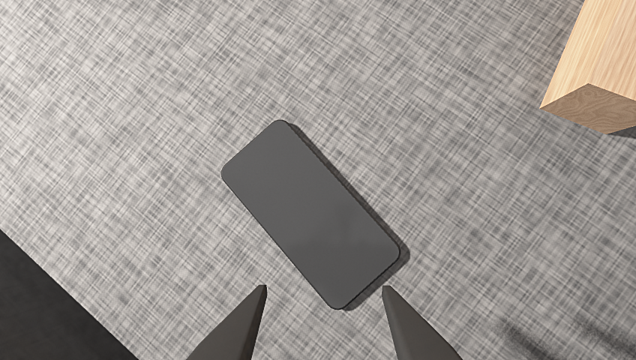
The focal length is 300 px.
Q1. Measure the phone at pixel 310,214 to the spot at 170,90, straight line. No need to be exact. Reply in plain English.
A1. The vector from the phone at pixel 310,214 to the spot at 170,90 has a length of 0.17 m.

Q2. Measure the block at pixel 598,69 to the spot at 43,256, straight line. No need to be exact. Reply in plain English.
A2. The vector from the block at pixel 598,69 to the spot at 43,256 has a length of 0.44 m.

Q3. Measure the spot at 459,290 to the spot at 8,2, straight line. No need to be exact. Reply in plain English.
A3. The vector from the spot at 459,290 to the spot at 8,2 has a length of 0.48 m.

